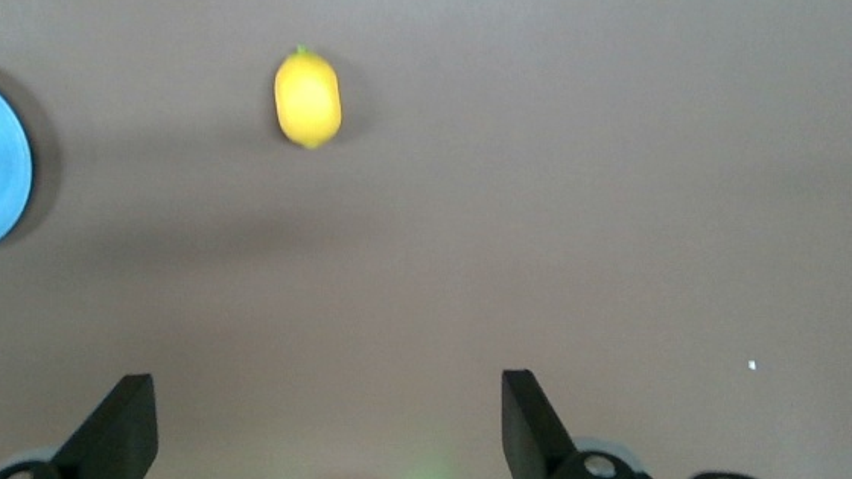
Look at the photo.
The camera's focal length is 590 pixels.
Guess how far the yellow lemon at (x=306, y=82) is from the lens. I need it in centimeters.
Roughly 52.0 cm
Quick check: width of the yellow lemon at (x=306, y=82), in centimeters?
Roughly 5.7 cm
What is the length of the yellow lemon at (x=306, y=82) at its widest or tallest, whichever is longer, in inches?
Roughly 3.7 in
